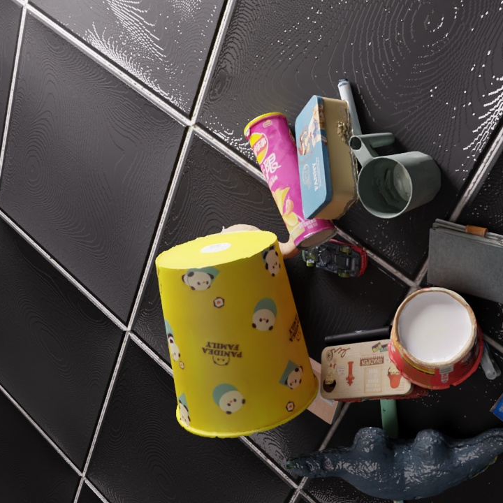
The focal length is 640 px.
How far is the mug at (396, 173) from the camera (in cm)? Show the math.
Edge pixels: (357, 177), (441, 177)
Physical span across the view ≈ 11.8 cm
Apparent span = 441 − 357 = 84 px
Depth = focal length × physical span / apparent span = 640 × 11.8 / 84 = 89.9 cm
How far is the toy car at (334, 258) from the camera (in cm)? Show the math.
Edge pixels: (302, 250), (364, 271)
Physical span across the view ≈ 10.5 cm
Apparent span = √((364 − 302)² + (271 − 250)²) = 65 px
Depth = focal length × physical span / apparent span = 640 × 10.5 / 65 = 103.4 cm
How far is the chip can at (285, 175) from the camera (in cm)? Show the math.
Edge pixels: (259, 115), (317, 246)
Physical span across the view ≈ 22.1 cm
Apparent span = √((317 − 259)² + (246 − 115)²) = 143 px
Depth = focal length × physical span / apparent span = 640 × 22.1 / 143 = 98.9 cm
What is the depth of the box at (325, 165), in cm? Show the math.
Edge pixels: (320, 96), (332, 219)
Physical span across the view ≈ 17.9 cm
Apparent span = √((332 − 320)² + (219 − 96)²) = 124 px
Depth = focal length × physical span / apparent span = 640 × 17.9 / 124 = 92.4 cm
